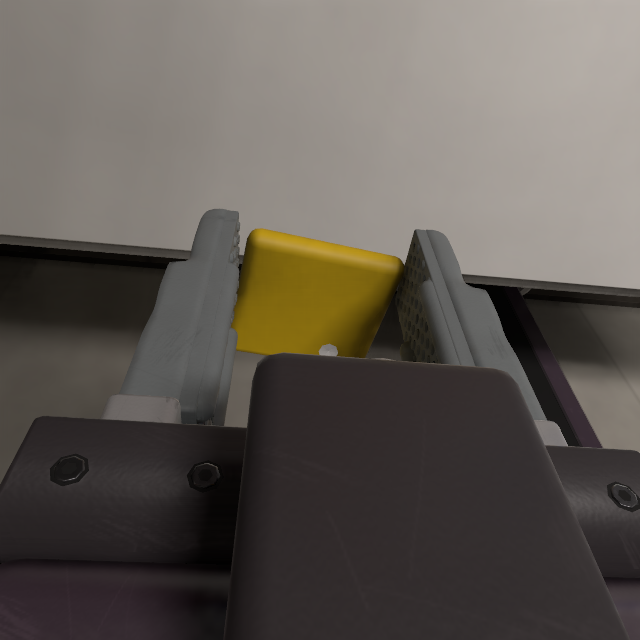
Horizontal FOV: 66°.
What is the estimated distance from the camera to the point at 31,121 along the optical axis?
0.358 metres

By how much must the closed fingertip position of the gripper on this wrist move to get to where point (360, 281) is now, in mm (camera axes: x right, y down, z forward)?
(12, 8, -3)

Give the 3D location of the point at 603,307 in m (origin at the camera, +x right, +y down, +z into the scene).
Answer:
(0.875, -0.039, 1.528)

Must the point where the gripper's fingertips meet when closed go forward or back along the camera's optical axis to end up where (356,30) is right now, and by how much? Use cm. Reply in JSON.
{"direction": "forward", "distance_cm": 16.9}

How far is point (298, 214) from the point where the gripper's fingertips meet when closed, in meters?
0.267

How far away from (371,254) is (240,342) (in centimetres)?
5.5

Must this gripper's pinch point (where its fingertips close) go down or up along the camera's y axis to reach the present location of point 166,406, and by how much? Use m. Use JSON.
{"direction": "down", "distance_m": 0.035}

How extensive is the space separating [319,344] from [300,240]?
41mm

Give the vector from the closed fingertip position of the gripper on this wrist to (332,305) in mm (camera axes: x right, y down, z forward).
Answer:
(3, 15, 3)

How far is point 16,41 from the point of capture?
324mm

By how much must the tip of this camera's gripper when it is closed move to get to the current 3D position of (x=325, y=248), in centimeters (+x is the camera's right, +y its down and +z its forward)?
(0.1, -0.2, -0.9)

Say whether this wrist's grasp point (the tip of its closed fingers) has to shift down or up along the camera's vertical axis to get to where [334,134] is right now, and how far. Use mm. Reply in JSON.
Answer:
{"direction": "up", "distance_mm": 119}

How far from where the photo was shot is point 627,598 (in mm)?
61

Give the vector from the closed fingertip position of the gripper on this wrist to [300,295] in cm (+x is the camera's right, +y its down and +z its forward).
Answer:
(-0.7, 1.2, 0.0)

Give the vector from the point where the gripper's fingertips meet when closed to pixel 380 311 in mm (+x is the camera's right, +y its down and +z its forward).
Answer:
(19, 17, 6)

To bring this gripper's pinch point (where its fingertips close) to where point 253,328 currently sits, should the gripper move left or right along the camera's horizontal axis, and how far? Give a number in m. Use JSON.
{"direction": "left", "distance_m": 0.023}

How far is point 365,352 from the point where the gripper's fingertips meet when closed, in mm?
40

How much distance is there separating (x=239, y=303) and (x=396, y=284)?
0.051 meters

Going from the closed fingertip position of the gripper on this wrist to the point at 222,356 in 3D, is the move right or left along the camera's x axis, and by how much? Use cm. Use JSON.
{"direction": "left", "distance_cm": 2.1}

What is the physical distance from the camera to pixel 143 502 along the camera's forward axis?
0.064 metres
